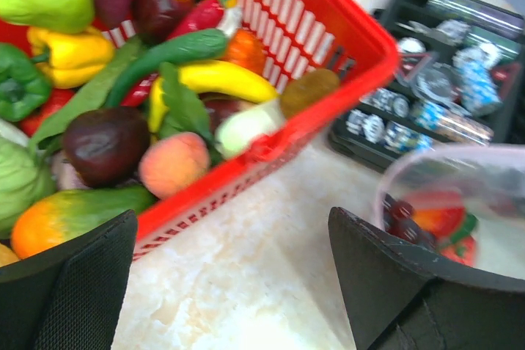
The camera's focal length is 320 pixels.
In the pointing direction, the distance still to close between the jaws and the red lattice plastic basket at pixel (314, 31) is 22.9 cm.
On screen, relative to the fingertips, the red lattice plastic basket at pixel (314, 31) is higher.
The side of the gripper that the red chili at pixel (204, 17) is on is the left.
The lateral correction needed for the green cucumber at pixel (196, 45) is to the left.
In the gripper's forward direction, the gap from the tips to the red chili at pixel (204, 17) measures 24.0 cm.
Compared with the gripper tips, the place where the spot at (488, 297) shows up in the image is lower.
